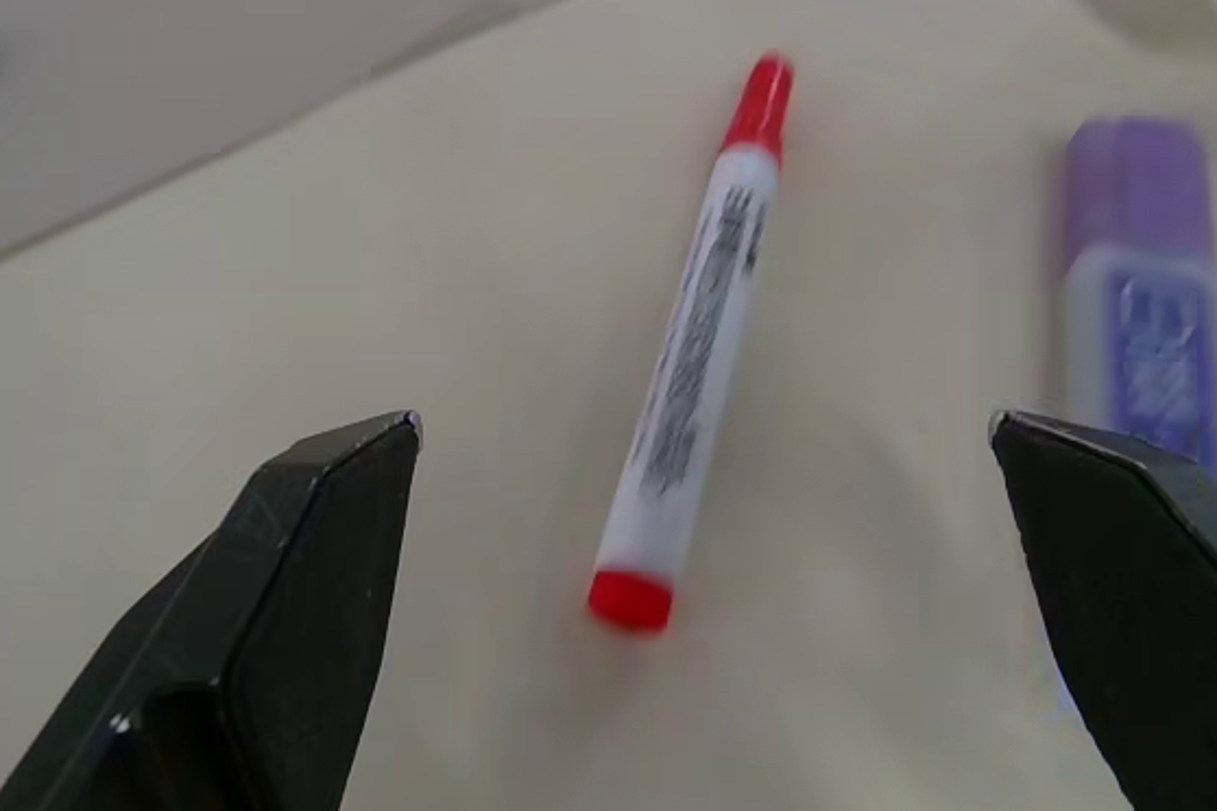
* **depth at the purple marker at 1146,376:** 15 cm
* **range to the red marker at 646,543:** 14 cm
